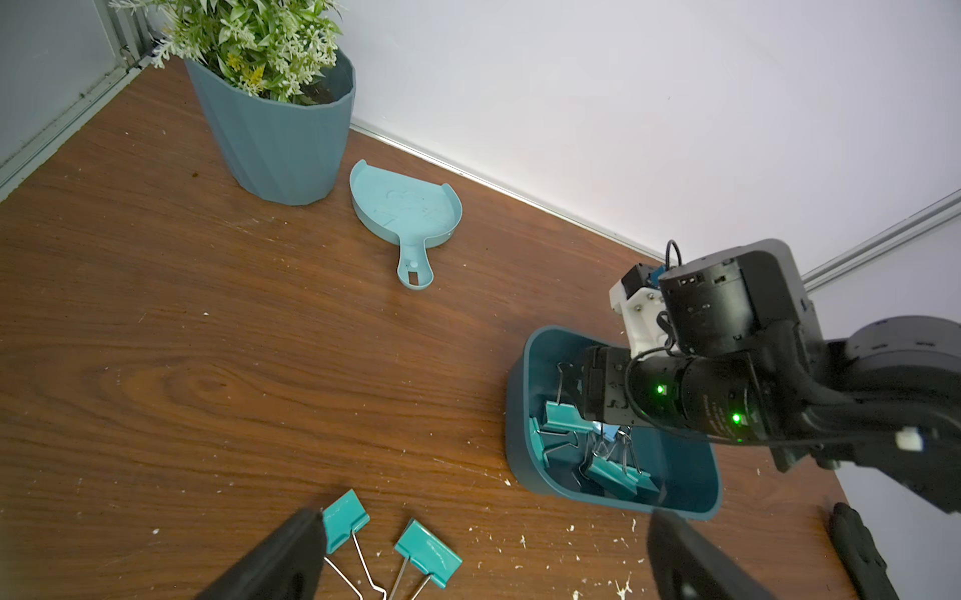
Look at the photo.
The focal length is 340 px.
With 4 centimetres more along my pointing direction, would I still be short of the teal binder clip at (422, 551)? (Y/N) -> Y
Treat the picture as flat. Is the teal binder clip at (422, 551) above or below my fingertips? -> below
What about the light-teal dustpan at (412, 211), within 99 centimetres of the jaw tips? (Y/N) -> Y
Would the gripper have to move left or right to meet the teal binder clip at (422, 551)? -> left
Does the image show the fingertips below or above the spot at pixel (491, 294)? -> below
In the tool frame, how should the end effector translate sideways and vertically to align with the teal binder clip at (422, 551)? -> left by 4.8 centimetres and down by 19.2 centimetres
